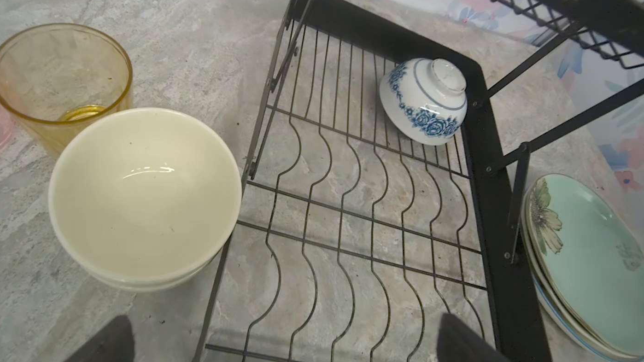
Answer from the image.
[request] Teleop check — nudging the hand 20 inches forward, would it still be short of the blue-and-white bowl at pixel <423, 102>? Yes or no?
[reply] No
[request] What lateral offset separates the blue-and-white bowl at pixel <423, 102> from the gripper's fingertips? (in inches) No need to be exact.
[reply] 6 inches right or so.
